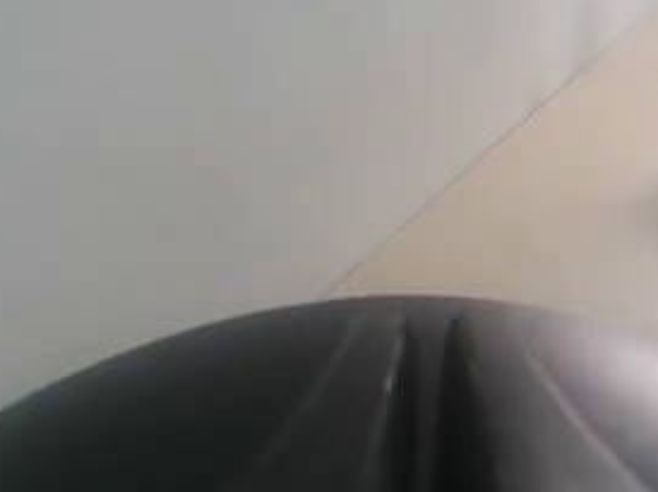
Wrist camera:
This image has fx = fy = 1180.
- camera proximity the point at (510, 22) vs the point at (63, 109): The point at (63, 109)
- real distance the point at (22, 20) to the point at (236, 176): 227 millimeters
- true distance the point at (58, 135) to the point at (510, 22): 658 millimeters
